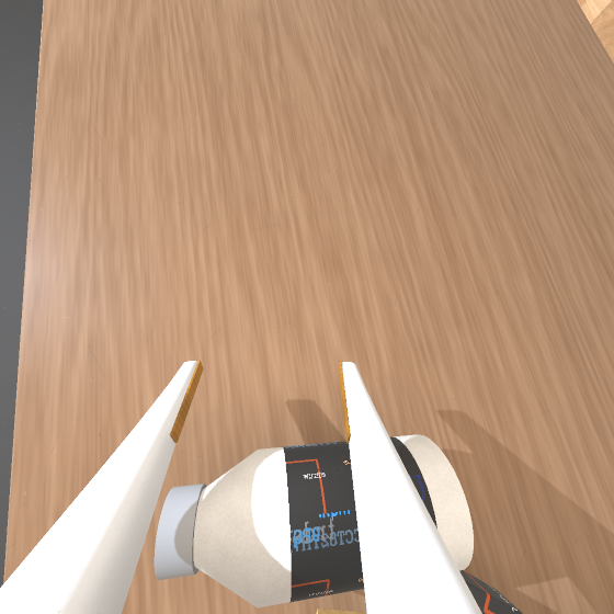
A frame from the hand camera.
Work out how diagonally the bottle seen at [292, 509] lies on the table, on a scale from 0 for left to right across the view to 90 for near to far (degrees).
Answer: 3°
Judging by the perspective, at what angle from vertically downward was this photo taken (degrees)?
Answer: 17°
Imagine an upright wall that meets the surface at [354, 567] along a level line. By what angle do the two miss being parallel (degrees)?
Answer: 70°
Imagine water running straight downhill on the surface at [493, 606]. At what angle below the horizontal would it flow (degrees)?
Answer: 1°
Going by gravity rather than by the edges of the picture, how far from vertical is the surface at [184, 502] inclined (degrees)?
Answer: 35°
